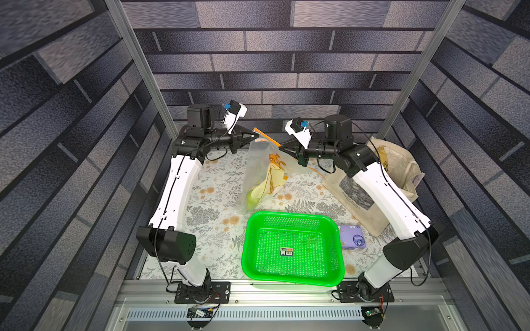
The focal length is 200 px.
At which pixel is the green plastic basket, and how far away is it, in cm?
(304, 247), 86.2 cm
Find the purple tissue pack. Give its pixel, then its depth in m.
(352, 236), 0.828 m
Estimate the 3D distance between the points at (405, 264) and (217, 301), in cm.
63.2
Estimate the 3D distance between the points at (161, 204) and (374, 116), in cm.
110.6
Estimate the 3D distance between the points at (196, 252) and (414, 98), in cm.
119.8
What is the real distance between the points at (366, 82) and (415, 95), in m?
0.220
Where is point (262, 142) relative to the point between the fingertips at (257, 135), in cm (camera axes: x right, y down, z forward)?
1.3, 2.4, 1.5
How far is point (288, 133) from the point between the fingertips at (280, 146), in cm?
10.1
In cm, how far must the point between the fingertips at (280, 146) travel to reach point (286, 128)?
11.0
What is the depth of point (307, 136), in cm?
57.4
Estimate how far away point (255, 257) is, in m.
0.839
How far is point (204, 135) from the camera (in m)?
0.558
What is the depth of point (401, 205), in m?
0.452
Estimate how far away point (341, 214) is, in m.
0.969
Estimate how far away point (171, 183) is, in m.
0.473
